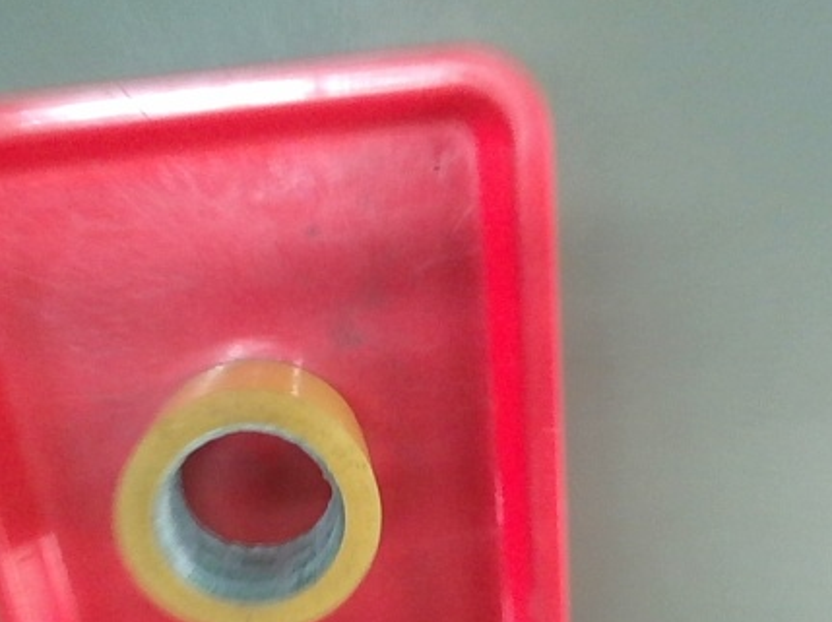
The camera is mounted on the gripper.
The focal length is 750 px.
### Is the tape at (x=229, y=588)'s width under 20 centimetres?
Yes

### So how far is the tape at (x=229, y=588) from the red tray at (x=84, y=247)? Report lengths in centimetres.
16.0

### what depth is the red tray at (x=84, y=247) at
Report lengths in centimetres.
31.6

